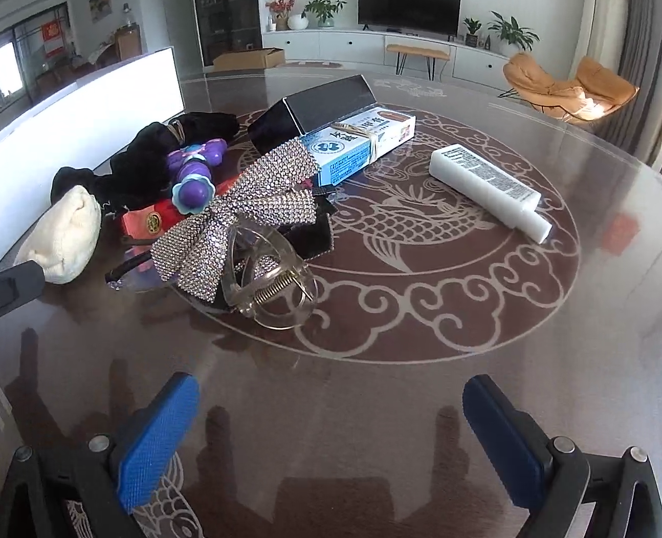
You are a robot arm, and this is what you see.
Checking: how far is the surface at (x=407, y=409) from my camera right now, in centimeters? Roughly 11.6 centimeters from the viewpoint.
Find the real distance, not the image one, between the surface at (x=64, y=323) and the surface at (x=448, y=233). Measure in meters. Roughly 0.249 meters in a straight line.
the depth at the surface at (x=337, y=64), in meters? Its depth is about 2.417 meters.
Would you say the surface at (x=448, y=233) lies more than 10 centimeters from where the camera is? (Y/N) Y
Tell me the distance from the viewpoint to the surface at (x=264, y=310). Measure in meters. About 0.139 meters.
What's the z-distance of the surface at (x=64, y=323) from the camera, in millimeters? Somewhere near 142 millimeters.
